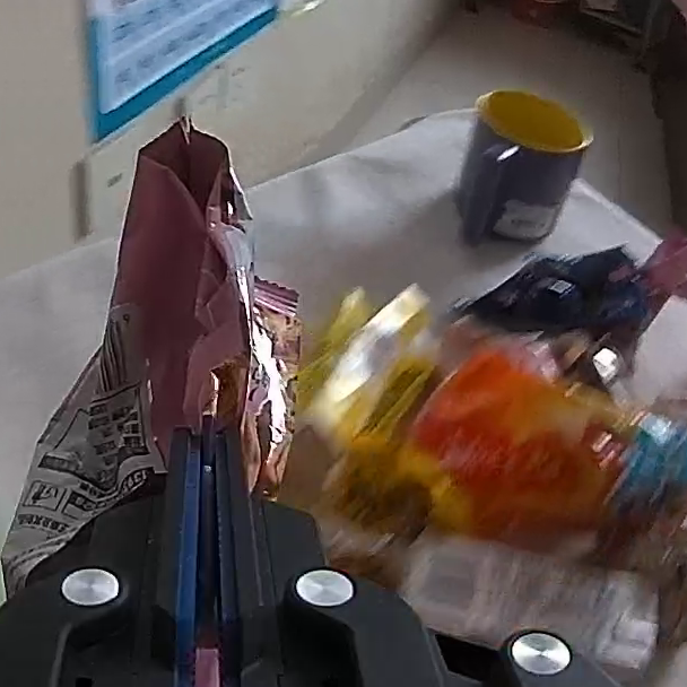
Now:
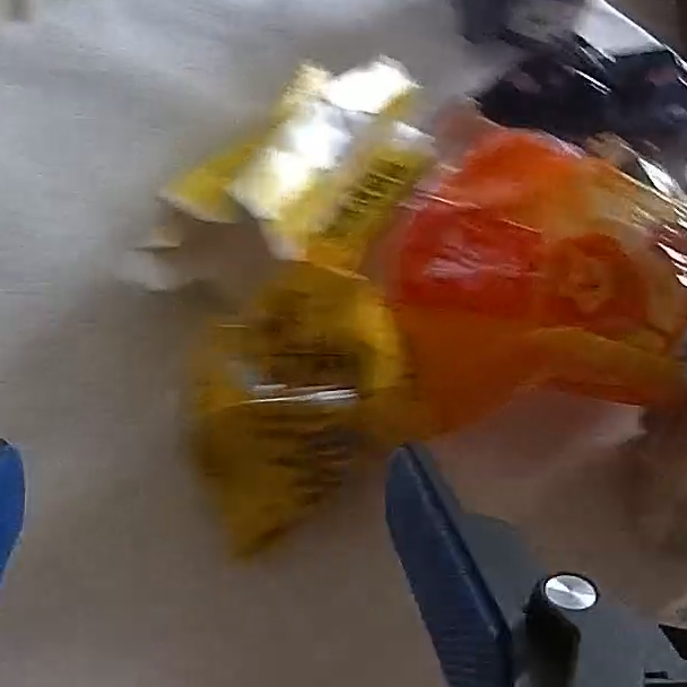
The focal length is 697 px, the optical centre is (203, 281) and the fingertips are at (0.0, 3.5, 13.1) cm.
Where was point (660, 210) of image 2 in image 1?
[592, 412]
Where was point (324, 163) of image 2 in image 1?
[366, 375]
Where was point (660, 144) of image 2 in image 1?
[614, 331]
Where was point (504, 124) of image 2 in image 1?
[489, 333]
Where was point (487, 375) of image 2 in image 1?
[482, 525]
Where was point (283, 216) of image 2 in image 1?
[340, 417]
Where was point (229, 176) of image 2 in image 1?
[306, 398]
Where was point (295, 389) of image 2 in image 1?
[353, 539]
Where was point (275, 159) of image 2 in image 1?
[335, 384]
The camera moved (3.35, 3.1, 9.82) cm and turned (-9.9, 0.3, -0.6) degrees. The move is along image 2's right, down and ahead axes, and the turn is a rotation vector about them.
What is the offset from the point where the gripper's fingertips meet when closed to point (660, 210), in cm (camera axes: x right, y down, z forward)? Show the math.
In image 1: (592, 412)
Lens distortion: too large to triangulate
Depth ~ 16.3 cm
Right of the camera ~ 12.7 cm
Down from the camera ~ -2.0 cm
From the fingertips = (right, down, depth) - fingertips = (12.7, -2.0, 16.3) - (0.0, 3.5, 13.1) = (12.7, -5.5, 3.2) cm
Between the fingers? no
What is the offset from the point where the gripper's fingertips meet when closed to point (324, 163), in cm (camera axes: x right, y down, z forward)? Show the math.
In image 1: (366, 375)
Lens distortion: too large to triangulate
Depth ~ 22.3 cm
Right of the camera ~ 4.0 cm
Down from the camera ~ -3.9 cm
From the fingertips = (right, down, depth) - fingertips = (4.0, -3.9, 22.3) - (0.0, 3.5, 13.1) = (4.0, -7.4, 9.2) cm
Between the fingers? no
